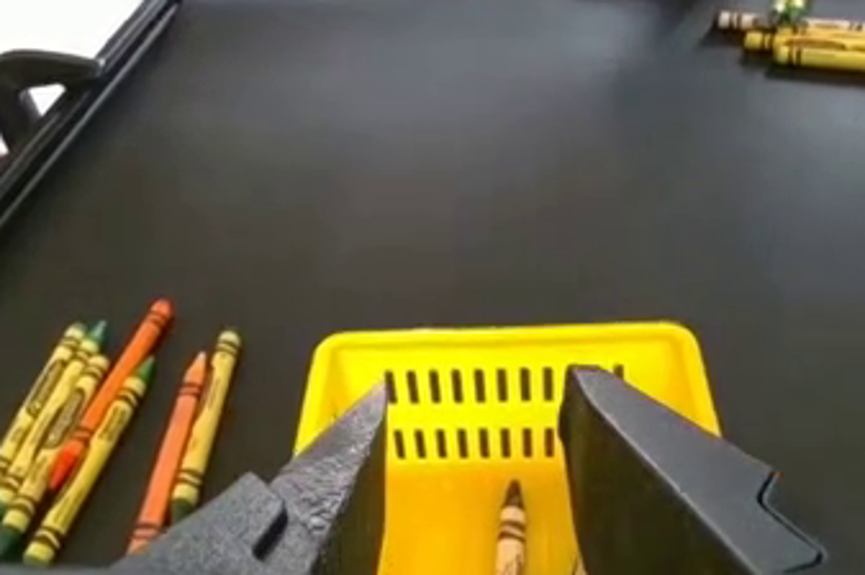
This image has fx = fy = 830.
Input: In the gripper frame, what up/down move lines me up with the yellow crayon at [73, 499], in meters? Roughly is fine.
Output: 0.12 m down.
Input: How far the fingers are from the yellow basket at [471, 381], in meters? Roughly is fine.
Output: 0.15 m.
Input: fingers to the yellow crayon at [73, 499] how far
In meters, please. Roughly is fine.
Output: 0.23 m.
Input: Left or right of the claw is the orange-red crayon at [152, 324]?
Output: Left.
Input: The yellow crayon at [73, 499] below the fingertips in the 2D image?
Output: Yes.
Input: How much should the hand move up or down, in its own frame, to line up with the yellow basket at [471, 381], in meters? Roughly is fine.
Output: 0.07 m down.
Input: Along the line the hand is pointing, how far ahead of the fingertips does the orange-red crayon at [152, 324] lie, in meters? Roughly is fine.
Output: 0.22 m.
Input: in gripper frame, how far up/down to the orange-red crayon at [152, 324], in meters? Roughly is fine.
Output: 0.09 m down.
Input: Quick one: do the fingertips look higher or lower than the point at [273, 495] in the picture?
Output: Higher.
